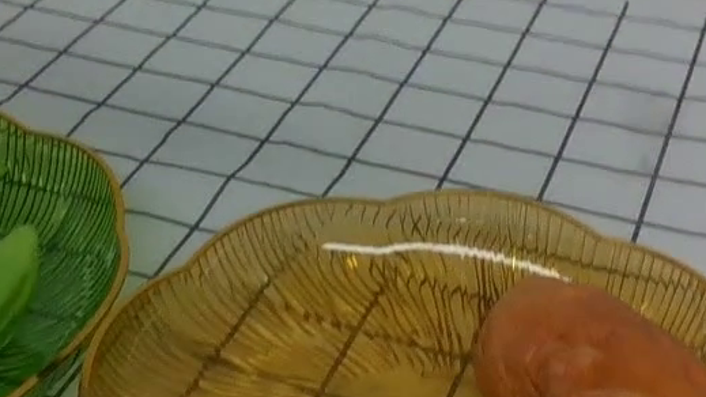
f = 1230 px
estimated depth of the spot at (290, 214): 53 centimetres.
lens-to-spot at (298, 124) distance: 67 centimetres.
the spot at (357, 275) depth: 53 centimetres.
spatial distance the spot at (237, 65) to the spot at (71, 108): 10 centimetres.
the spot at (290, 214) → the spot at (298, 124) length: 14 centimetres.
